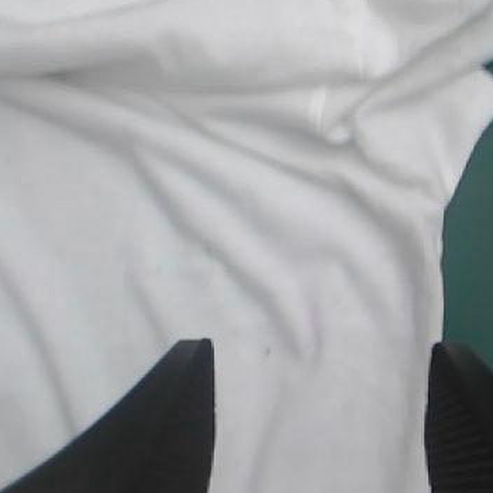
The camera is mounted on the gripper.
[request] Is the white T-shirt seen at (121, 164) to your left, gripper-wise? Answer yes or no.
[reply] Yes
[request] Moving forward 47 centimetres along where it's aimed, does the hand stay short of the white T-shirt? Answer yes or no.
[reply] No
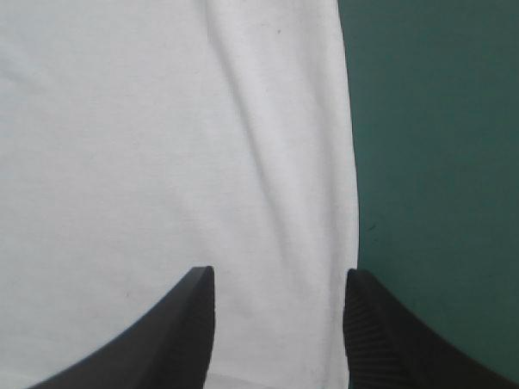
[request] Is the white short-sleeved fabric T-shirt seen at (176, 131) to your left, gripper-wise? Answer yes or no.
[reply] Yes
[request] Moving forward 20 centimetres along where it's aimed, does the hand stay short of the white short-sleeved fabric T-shirt? Answer yes or no.
[reply] Yes
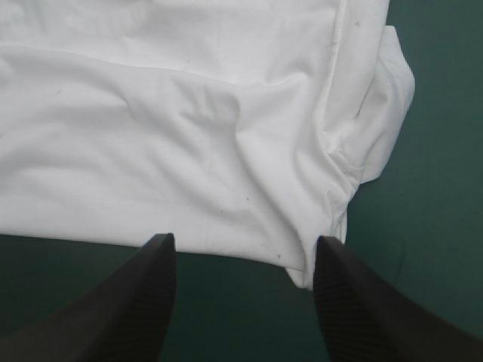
[request] Is the white short-sleeved fabric T-shirt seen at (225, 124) to your left, gripper-wise? Answer yes or no.
[reply] Yes
[request] Moving forward 49 centimetres along where it's aimed, does the hand stay short of the white short-sleeved fabric T-shirt? Answer yes or no.
[reply] No
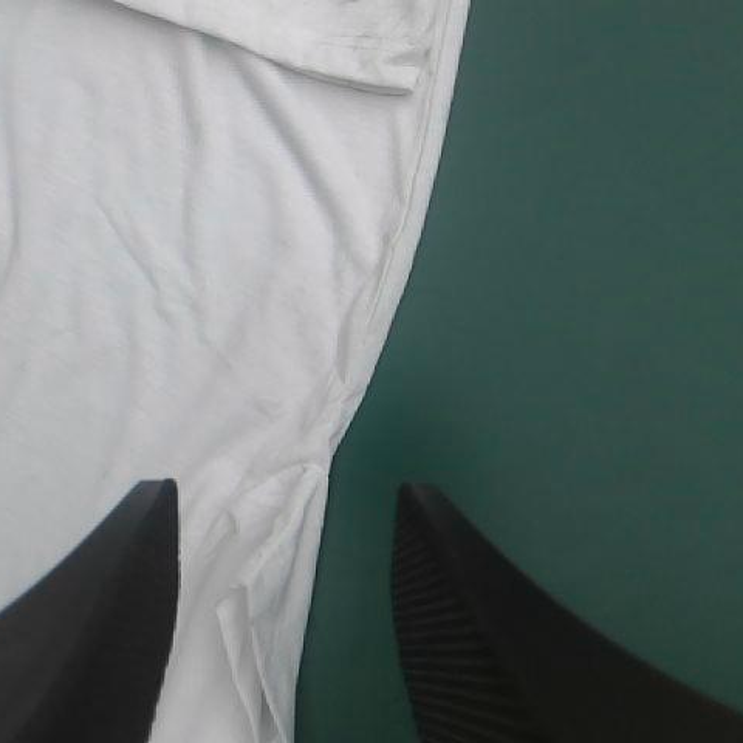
[request] Is the white short-sleeved fabric T-shirt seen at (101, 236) to your left, gripper-wise? Answer yes or no.
[reply] Yes
[request] Moving forward 19 centimetres along where it's aimed, does the hand stay short of the white short-sleeved fabric T-shirt? Answer yes or no.
[reply] Yes
